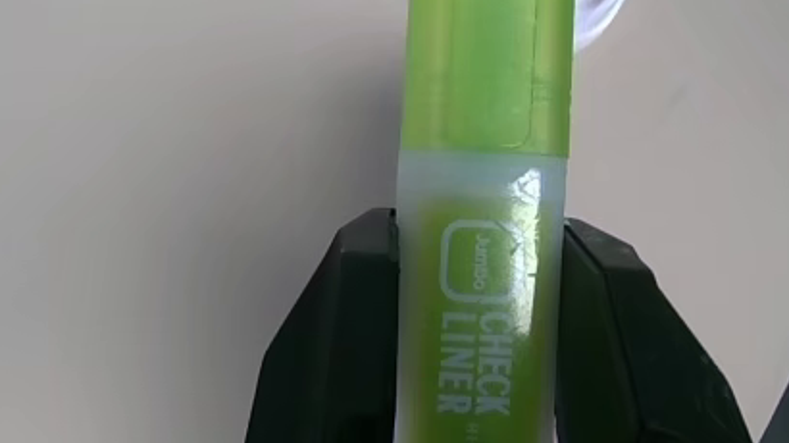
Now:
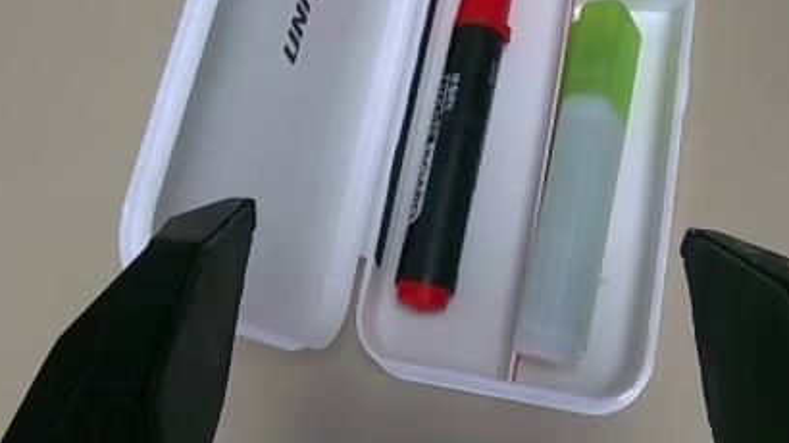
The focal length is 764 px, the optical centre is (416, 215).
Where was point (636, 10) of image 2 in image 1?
out of view
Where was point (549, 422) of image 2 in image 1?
hidden
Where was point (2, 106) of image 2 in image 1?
out of view
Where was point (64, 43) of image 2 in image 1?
out of view
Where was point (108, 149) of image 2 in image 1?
out of view
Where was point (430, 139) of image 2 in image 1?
out of view
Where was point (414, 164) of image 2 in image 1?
out of view
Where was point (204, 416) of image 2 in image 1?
on the gripper
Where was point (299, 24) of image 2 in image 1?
out of view
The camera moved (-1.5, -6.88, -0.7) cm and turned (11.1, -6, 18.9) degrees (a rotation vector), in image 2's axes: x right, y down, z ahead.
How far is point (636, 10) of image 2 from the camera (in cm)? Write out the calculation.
Same point in image 1: out of view, so can't triangulate
Estimated depth ≈ 25.0 cm
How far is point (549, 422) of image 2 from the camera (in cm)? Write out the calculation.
Same point in image 1: hidden, so can't triangulate
Estimated depth ≈ 21.5 cm
